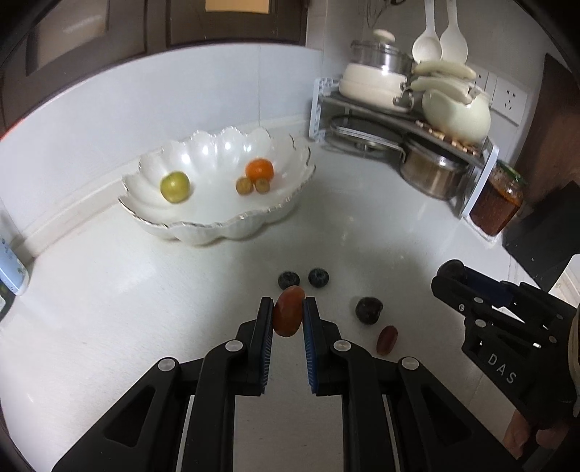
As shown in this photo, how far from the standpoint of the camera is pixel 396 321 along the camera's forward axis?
0.211 meters

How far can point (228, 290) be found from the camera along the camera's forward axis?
0.757ft

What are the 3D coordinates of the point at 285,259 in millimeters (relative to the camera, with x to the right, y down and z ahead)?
(-2, 16, 262)

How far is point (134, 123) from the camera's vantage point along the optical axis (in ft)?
0.911

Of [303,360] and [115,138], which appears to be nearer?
[303,360]

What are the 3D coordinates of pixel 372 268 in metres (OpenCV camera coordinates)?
(0.105, 0.027, 0.259)

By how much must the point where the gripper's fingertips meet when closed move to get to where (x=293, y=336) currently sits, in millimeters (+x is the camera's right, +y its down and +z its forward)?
(6, 51, 70)

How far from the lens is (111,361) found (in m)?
0.156

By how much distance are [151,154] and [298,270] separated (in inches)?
13.65

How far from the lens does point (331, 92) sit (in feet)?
1.396

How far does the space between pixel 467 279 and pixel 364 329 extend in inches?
4.46

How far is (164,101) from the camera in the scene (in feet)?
0.949

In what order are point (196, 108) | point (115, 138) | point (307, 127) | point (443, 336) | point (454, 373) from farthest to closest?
point (307, 127)
point (196, 108)
point (115, 138)
point (443, 336)
point (454, 373)

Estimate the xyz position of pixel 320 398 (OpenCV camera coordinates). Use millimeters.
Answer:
(29, 132, 159)

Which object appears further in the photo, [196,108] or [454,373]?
[196,108]

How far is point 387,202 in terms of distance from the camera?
0.358 metres

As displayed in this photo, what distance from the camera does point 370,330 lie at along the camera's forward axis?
0.205 metres

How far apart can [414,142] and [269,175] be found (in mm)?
291

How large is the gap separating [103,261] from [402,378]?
35.6 centimetres

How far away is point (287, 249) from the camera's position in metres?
0.273

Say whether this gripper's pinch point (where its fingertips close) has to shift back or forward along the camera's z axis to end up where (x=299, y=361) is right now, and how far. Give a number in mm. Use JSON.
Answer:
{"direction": "forward", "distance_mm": 53}

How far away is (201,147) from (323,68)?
0.381 meters

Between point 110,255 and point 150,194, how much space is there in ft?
0.373

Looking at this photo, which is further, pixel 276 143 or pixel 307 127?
pixel 307 127

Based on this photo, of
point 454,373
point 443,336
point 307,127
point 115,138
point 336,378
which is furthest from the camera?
point 307,127

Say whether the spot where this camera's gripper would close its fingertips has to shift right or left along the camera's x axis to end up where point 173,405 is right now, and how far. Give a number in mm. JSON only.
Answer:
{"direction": "left", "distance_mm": 36}

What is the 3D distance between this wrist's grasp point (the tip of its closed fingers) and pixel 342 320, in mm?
108
